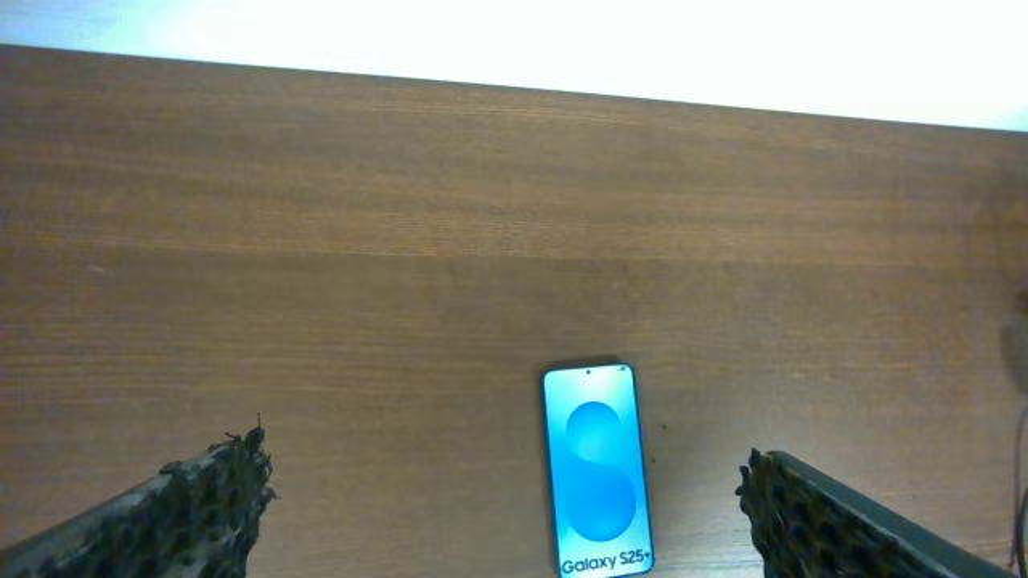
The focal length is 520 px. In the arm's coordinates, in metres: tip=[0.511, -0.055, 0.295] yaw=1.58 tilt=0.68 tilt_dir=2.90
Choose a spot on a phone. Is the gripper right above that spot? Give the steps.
Phone: at (595, 434)
Where the gripper would land: (434, 413)
Offset right in the image ≈ 0.122 m
Offset up in the image ≈ -0.015 m
Image right, in the arm's axes = (cos(yaw), sin(yaw)) = (cos(1.58), sin(1.58)) = (-0.009, 1.000)
Image up, in the arm's axes = (-sin(yaw), cos(yaw)) = (-1.000, -0.009)
Move = offset right · image right + offset up · image up = 0.122 · (-0.009, 1.000) + (-0.015) · (-1.000, -0.009) = (0.014, 0.122) m
Target = tip + move = (0.511, -0.055) + (0.014, 0.122) = (0.525, 0.067) m
Length of the move = √(0.014² + 0.122²) = 0.123 m
Lined up (within 0.02 m)? 0.123 ≥ 0.02, so no
